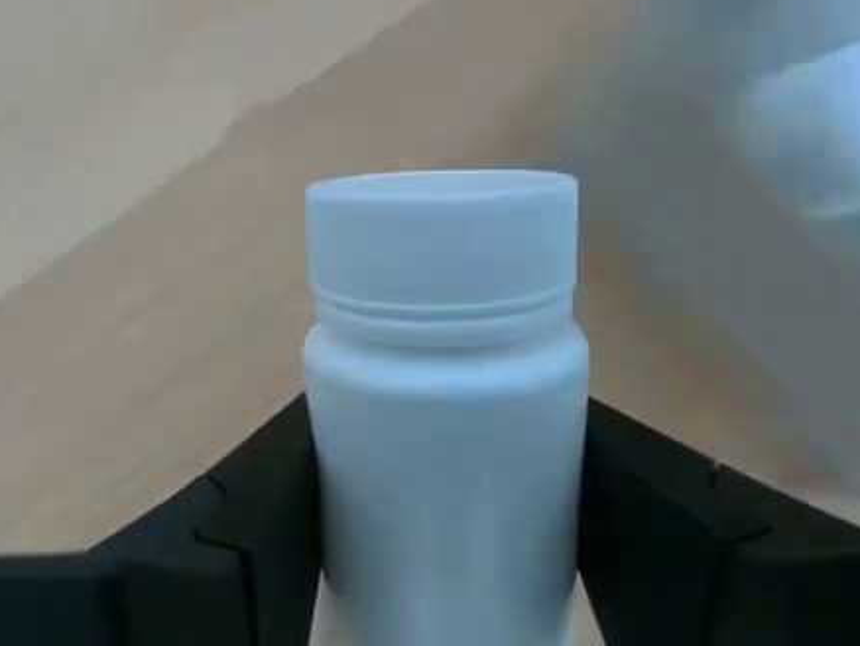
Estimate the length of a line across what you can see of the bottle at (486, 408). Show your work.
Actual span ≈ 3.5 cm
Endpoints: (311, 408), (585, 408)
Apparent span = 585 - 311 = 274 px
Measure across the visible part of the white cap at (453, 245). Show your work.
Actual span ≈ 3.4 cm
Endpoints: (307, 245), (577, 245)
Apparent span = 577 - 307 = 270 px
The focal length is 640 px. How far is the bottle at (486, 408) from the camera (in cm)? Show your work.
Depth = focal length · actual span / apparent span = 640 · 3.5 / 274 = 8.2 cm
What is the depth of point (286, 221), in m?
0.185
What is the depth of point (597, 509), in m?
0.084
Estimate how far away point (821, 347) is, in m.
0.214
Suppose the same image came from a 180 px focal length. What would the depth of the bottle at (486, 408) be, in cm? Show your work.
Depth = focal length · actual span / apparent span = 180 · 3.5 / 274 = 2.3 cm
